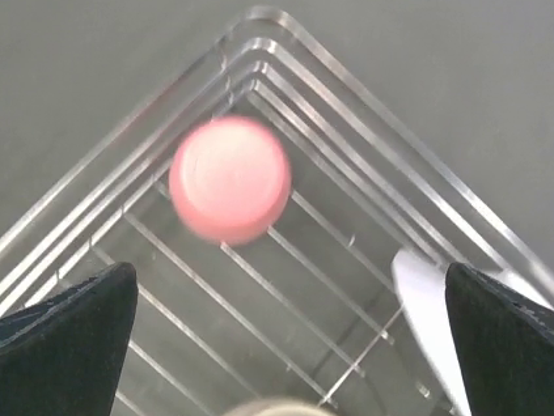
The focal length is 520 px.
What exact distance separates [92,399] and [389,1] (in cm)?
38.8

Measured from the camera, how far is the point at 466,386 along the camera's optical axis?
13.0 cm

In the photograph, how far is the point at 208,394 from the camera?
0.377 m

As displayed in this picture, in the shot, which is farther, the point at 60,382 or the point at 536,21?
the point at 536,21

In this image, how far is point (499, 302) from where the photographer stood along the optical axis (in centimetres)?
11.0

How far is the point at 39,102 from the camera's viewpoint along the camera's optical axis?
0.373 m

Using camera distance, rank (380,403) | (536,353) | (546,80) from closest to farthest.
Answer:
1. (536,353)
2. (380,403)
3. (546,80)

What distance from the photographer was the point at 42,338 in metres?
0.096

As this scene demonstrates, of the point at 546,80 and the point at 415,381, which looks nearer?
the point at 415,381

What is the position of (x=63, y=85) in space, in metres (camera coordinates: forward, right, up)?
(0.376, -0.154, 0.088)

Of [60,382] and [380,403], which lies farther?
[380,403]

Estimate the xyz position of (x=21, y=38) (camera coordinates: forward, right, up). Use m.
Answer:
(0.373, -0.183, 0.122)

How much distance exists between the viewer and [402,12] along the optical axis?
16.34 inches

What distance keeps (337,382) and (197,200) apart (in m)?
0.211

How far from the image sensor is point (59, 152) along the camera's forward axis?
373mm

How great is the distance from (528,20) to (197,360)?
0.393 metres

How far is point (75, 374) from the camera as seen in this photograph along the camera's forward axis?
10.9 centimetres

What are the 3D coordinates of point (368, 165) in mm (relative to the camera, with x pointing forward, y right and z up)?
(403, 73, 34)

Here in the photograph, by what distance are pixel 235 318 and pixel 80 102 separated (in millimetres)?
193

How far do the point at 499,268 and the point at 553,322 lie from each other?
13.51 inches

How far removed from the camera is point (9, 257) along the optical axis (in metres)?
0.365

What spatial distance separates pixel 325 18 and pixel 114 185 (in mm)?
207

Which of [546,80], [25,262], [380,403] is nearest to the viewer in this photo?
[25,262]
